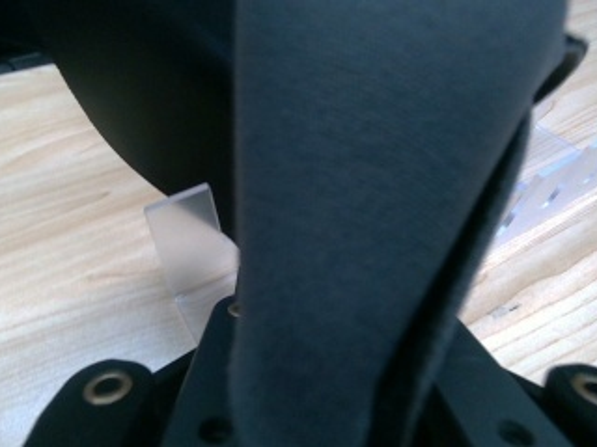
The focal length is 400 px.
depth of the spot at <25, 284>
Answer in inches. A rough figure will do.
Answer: approximately 8 in
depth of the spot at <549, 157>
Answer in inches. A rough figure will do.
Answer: approximately 12 in
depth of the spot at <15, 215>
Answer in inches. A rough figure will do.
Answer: approximately 9 in
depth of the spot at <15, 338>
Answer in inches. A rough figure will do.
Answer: approximately 7 in
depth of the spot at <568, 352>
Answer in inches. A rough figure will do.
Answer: approximately 8 in
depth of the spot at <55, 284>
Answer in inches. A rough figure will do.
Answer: approximately 8 in
